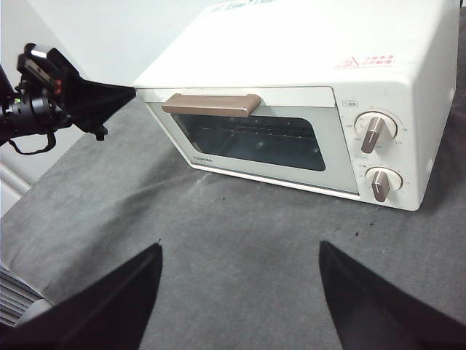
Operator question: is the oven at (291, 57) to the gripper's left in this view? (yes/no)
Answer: no
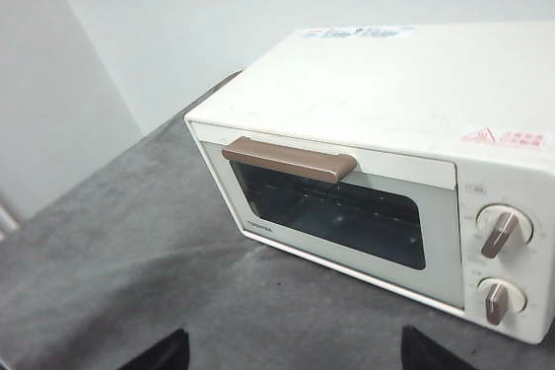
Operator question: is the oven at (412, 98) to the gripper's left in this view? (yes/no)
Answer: no
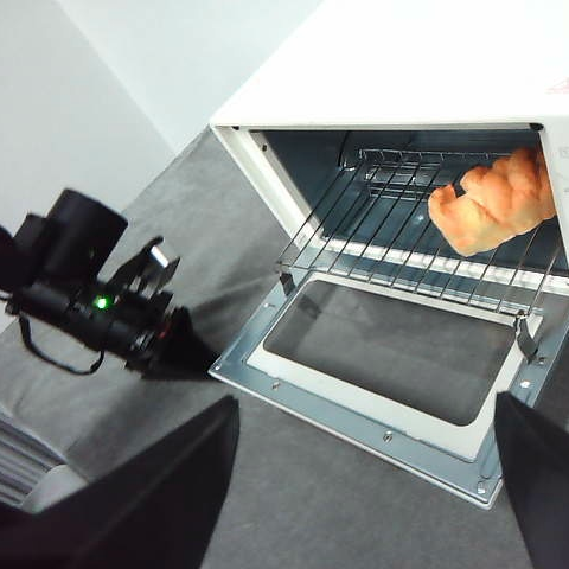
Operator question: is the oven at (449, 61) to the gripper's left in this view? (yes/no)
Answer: no
